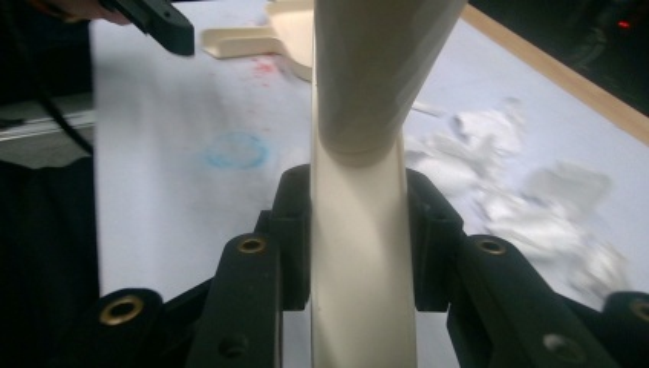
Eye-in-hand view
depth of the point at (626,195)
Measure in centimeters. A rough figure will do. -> Maybe 29 centimetres.
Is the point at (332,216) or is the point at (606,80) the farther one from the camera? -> Looks like the point at (606,80).
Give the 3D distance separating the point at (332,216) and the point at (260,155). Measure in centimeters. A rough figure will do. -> Estimated: 20 centimetres.
